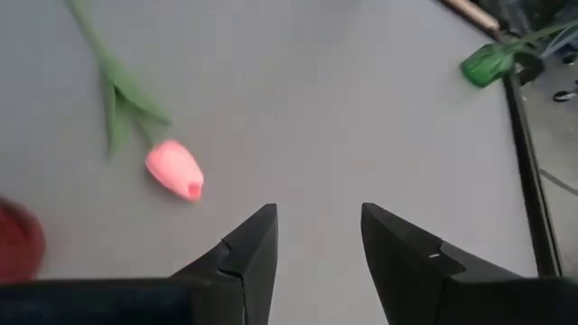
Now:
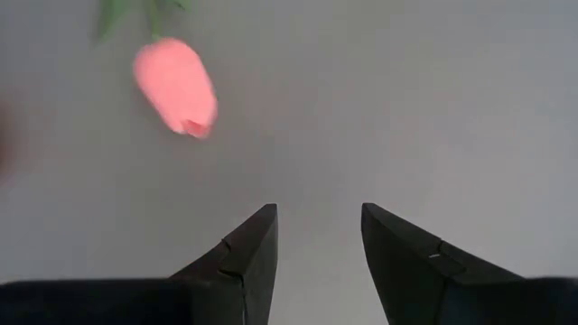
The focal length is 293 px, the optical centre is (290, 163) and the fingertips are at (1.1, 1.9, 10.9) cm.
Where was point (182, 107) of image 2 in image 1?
[187, 175]
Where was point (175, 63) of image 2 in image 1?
[176, 151]
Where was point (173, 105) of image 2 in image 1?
[180, 174]
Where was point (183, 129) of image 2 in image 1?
[188, 190]
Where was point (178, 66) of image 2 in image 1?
[178, 152]
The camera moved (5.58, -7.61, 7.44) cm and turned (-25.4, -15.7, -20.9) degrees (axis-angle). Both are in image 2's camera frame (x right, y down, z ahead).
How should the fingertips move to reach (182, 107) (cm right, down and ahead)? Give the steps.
Same point in image 1: (187, 175)
Lens distortion: small
With the camera's turn undone = (187, 175) rotated by (25.4, 15.7, 20.9) degrees = (292, 18)
Shift in x = 292 − 182 = 110 px
Pixels from centre = 292 − 290 = 2 px
Depth = (focal length × move right − pixels from centre × move ahead) ÷ shift = (293 × 5.58 − 2 × 7.44) ÷ 110 = (1634.94 − 14.88) ÷ 110 = 1620.06 ÷ 110 = 14.7 cm
Right of the camera = (x − centre x) × depth ÷ focal length = (182 − 290) × 14.7 ÷ 293 = -5.4 cm
Down from the camera = (y − centre y) × depth ÷ focal length = (107 − 163) × 14.7 ÷ 293 = -2.8 cm
From the fingertips = (right, down, depth) − fingertips = (-5.4, -2.8, 14.7) − (1.1, 1.9, 10.9) = (-6.5, -4.7, 3.8) cm
Is that point where the fingertips would close? no
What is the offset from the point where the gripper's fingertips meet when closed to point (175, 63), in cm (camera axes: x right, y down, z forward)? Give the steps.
Same point in image 1: (176, 151)
Lens distortion: small
With the camera's turn undone = (176, 151) rotated by (25.4, 15.7, 20.9) degrees = (289, -14)
Shift in x = 289 − 175 = 114 px
Pixels from centre = 289 − 290 = -1 px
Depth = (focal length × move right − pixels from centre × move ahead) ÷ shift = (293 × 5.58 − (-1) × 7.44) ÷ 114 = (1634.94 − (-7.44)) ÷ 114 = 1642.38 ÷ 114 = 14.4 cm
Right of the camera = (x − centre x) × depth ÷ focal length = (175 − 290) × 14.4 ÷ 293 = -5.7 cm
Down from the camera = (y − centre y) × depth ÷ focal length = (63 − 163) × 14.4 ÷ 293 = -4.9 cm
From the fingertips = (right, down, depth) − fingertips = (-5.7, -4.9, 14.4) − (1.1, 1.9, 10.9) = (-6.8, -6.8, 3.5) cm
Is that point where the fingertips would close? no
